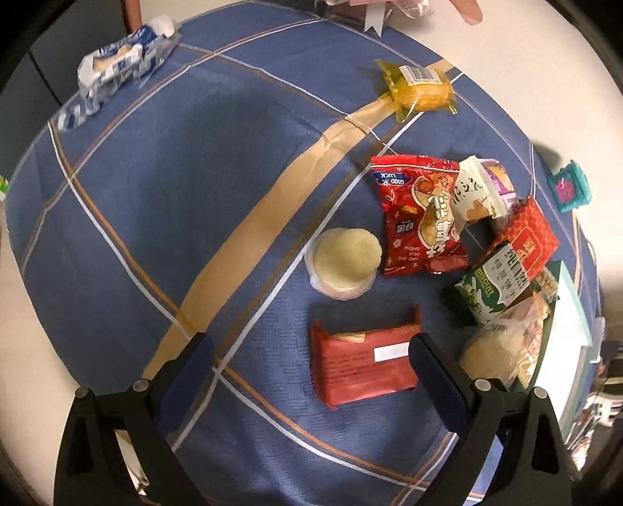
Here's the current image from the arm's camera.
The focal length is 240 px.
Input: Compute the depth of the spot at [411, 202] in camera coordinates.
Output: 14.0 cm.
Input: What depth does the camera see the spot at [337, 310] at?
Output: 14.9 cm.
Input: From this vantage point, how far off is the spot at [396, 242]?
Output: 15.0 cm.
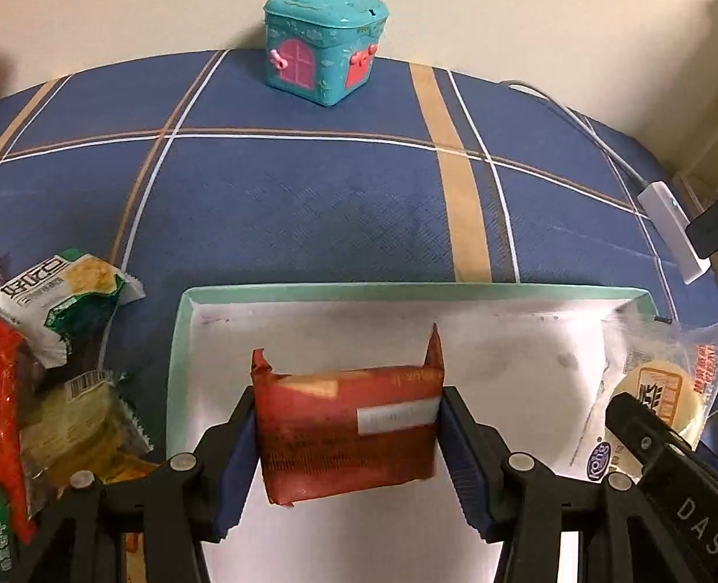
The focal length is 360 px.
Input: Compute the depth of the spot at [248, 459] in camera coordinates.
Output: 8.9 cm.
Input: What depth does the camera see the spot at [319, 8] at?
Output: 18.9 cm.
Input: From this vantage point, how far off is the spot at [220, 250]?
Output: 18.0 cm.
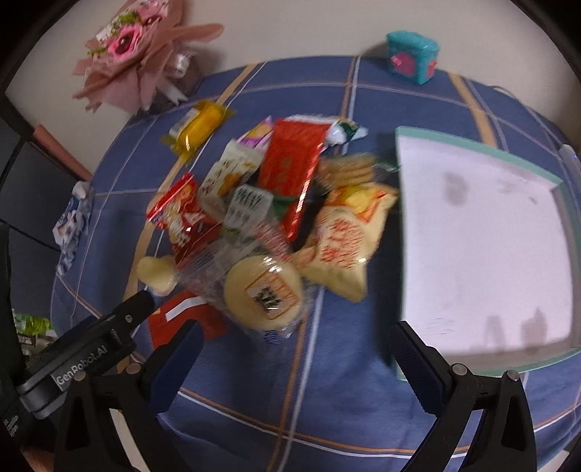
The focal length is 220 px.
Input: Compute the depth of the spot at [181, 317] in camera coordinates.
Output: 17.8 cm.
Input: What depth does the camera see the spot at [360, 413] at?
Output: 14.2 cm.
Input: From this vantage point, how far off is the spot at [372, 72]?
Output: 26.9 cm.
